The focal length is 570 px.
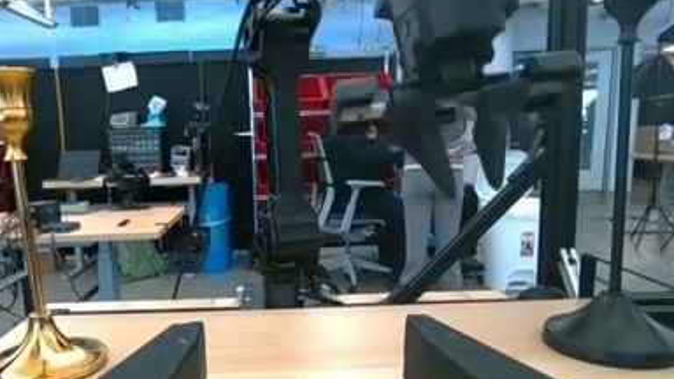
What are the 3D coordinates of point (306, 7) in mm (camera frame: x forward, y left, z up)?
(709, 40, 217)

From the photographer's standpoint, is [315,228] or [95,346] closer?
[95,346]

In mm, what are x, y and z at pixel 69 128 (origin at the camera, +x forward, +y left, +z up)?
(4440, 2183, 502)

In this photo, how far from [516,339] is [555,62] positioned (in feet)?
0.73

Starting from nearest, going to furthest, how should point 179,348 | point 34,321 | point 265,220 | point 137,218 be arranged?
point 179,348 → point 34,321 → point 265,220 → point 137,218

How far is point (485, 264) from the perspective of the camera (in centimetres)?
416.8

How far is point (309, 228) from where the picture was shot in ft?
2.44

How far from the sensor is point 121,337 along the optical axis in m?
0.33

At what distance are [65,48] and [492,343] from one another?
204.54 inches

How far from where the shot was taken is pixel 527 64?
454mm

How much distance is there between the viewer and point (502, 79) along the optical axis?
0.45 m

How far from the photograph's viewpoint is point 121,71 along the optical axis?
4.49 m

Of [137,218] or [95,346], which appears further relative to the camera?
[137,218]

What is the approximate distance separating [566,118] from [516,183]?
0.327ft

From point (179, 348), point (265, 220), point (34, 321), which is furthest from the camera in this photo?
point (265, 220)

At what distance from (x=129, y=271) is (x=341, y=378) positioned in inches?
130.58

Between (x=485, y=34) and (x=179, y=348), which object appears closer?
(x=179, y=348)

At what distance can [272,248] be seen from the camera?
72.8 centimetres

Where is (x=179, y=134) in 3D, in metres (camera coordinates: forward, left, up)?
(4.542, 1.281, 0.448)

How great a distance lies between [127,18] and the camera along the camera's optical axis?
15.835 feet

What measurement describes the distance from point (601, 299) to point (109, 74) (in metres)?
4.68

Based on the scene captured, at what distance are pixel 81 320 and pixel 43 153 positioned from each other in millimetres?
4657

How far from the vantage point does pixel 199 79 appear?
462.4cm
